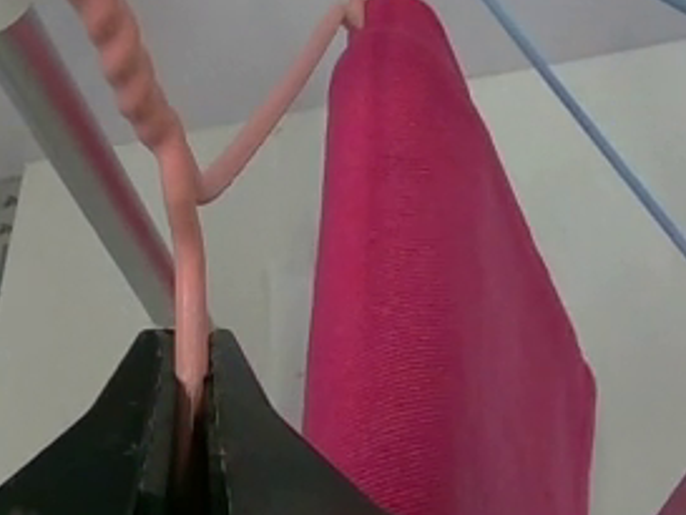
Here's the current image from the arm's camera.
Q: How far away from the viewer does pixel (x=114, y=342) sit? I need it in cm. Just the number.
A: 70.9
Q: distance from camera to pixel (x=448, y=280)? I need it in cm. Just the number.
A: 27.6
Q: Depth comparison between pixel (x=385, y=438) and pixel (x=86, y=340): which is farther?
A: pixel (x=86, y=340)
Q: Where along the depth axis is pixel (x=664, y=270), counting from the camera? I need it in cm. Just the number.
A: 65.0
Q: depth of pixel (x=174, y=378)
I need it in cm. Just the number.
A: 12.1
